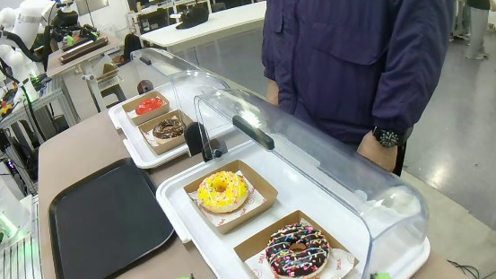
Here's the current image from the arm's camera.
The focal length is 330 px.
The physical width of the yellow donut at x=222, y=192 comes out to 0.09 meters.
